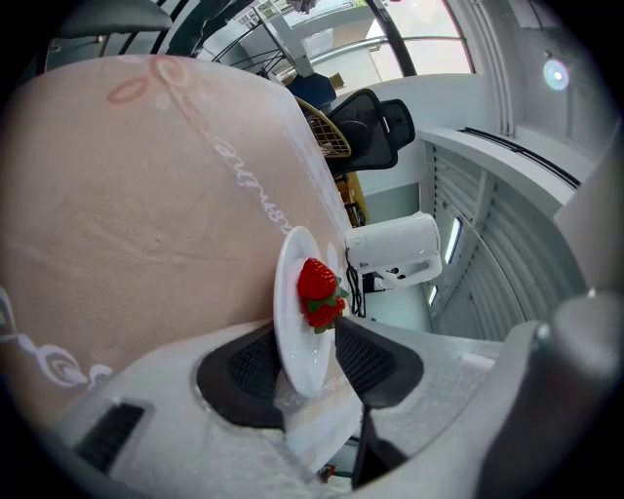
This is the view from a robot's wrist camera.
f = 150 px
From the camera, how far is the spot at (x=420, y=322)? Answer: 402 centimetres.
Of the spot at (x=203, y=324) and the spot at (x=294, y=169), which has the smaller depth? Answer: The spot at (x=203, y=324).
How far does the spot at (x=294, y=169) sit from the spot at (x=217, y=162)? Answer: 14 centimetres.
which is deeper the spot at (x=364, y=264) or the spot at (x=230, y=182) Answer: The spot at (x=364, y=264).
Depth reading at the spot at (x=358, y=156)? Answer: 86 centimetres.
